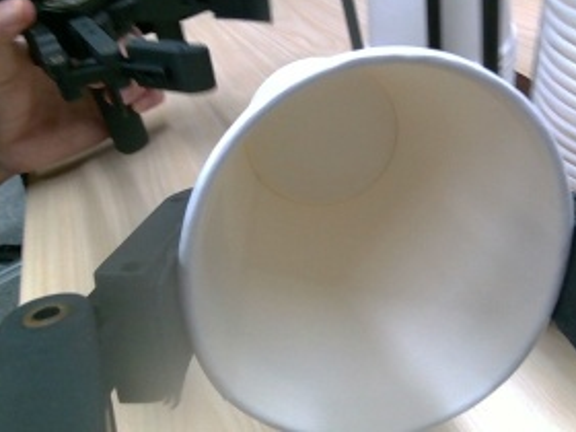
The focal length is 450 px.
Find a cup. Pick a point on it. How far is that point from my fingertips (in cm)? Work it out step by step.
Where the fingertips would meet: at (370, 210), depth ≈ 11.2 cm
Cup: at (375, 235), depth ≈ 13.3 cm
Forward = object depth - fingertip depth = 13.3 - 11.2 = 2.1 cm
Right of the fingertips ≈ 0.3 cm
Down from the fingertips ≈ 0.9 cm
Total distance = sqrt(forward^2 + right^2 + down^2) = sqrt(2.1^2 + 0.3^2 + 0.9^2) = 2.3 cm
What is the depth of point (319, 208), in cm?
15.1
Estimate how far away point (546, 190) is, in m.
0.081
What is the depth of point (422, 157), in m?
0.127
